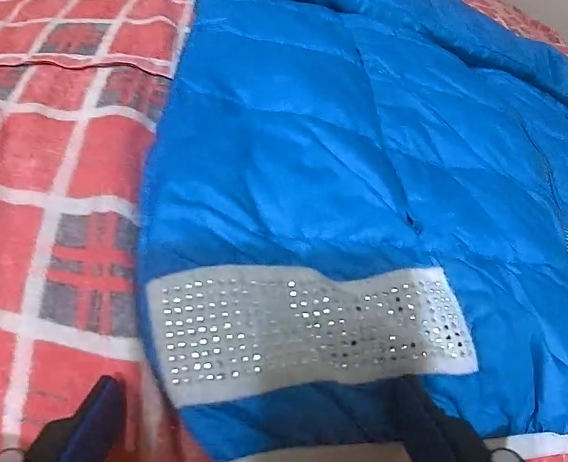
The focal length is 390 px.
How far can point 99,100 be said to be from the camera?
0.564 ft

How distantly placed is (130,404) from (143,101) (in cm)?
14.1

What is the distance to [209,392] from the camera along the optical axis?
97 mm

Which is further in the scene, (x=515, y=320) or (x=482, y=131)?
(x=482, y=131)

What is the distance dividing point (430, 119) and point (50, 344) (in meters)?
0.208

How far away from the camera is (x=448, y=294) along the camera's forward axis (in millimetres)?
128

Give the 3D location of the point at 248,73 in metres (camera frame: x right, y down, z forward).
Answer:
(-0.016, -0.077, 0.181)

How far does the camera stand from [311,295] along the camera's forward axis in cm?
11.6

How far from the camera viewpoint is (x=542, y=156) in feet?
0.743

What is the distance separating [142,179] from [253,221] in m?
0.053

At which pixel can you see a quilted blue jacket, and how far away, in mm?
[384, 168], 167 mm

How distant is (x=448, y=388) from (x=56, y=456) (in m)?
0.110

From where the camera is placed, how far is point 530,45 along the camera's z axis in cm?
36.7

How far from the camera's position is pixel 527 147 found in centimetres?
22.3

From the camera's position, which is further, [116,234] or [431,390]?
[116,234]

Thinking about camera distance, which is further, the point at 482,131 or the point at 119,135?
the point at 482,131

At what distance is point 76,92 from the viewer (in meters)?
0.173

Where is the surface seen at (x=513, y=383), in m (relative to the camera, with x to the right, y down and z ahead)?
(0.082, 0.050, 0.113)
